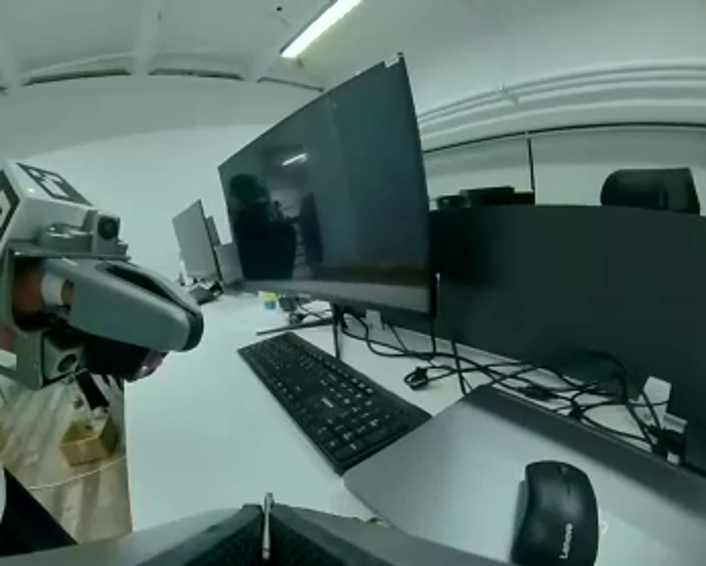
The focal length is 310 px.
The camera's distance to pixel (320, 292) comes out to 64.8 centimeters.
In this image, the depth of pixel (121, 143) is roughly 287.7 centimeters.
Pixel (460, 357) appears at a camera distance of 54.7 centimeters.
Pixel (212, 104) is more remote from the camera than pixel (316, 377) by 310.4 centimeters.
A string stretched from pixel (320, 292) to pixel (460, 357) would measure 29.9 centimeters.
From the lens, pixel (145, 237) is about 301.5 centimeters away.
